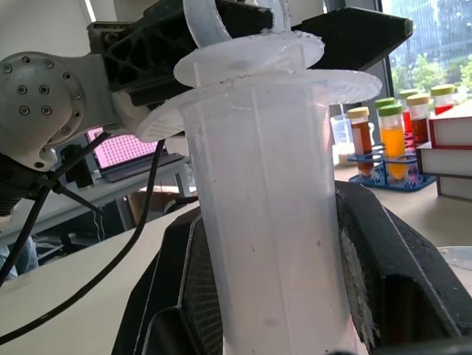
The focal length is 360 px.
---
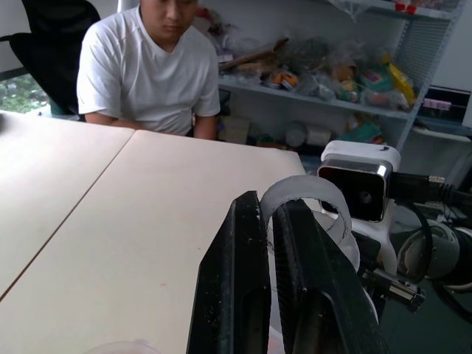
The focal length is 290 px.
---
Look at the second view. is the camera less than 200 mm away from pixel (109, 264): No.
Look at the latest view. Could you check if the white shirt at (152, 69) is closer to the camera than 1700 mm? Yes.
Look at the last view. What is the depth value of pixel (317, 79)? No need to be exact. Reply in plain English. 1500 mm, roughly.
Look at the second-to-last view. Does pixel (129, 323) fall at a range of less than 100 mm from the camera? Yes.
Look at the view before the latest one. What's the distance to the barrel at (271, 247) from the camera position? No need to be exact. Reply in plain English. Roughly 76 mm.
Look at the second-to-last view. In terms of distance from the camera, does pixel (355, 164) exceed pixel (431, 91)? Yes.
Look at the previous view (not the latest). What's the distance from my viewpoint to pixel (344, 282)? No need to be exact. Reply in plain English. Roughly 82 mm.
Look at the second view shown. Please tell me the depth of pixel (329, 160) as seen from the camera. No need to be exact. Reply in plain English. About 184 mm.
